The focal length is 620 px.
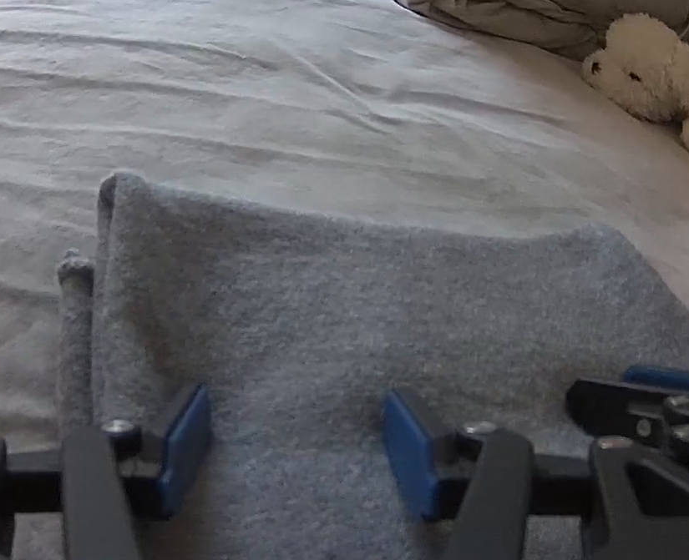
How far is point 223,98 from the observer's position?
0.357 meters

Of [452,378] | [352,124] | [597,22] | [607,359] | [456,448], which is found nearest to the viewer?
[456,448]

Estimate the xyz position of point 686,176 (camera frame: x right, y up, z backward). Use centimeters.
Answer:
(31.0, 8.9, -49.8)

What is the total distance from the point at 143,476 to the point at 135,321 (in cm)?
7.0

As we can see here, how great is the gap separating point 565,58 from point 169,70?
0.517 m

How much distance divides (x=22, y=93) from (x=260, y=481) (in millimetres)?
263

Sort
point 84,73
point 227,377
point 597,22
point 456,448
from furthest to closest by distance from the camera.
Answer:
point 597,22 > point 84,73 > point 227,377 > point 456,448

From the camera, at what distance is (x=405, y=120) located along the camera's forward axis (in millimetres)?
406

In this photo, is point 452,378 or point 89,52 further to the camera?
point 89,52

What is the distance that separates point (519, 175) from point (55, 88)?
0.291m

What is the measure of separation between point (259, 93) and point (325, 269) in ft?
0.680

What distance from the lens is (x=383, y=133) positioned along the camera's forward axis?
38.0cm

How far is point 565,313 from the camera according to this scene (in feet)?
0.753

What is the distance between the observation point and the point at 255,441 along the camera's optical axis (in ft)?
0.505

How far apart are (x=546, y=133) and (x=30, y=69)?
1.241 feet

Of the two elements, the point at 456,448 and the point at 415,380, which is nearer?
the point at 456,448

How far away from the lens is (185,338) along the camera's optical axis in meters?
0.169

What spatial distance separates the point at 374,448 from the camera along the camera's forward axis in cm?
16.1

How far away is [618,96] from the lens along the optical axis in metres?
0.600

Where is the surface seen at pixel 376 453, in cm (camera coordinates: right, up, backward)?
(0.9, -4.6, -16.0)

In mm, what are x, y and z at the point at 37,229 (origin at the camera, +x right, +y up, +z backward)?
(-118, 19, -221)

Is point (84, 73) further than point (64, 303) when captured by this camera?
Yes

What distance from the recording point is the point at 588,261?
0.885 feet
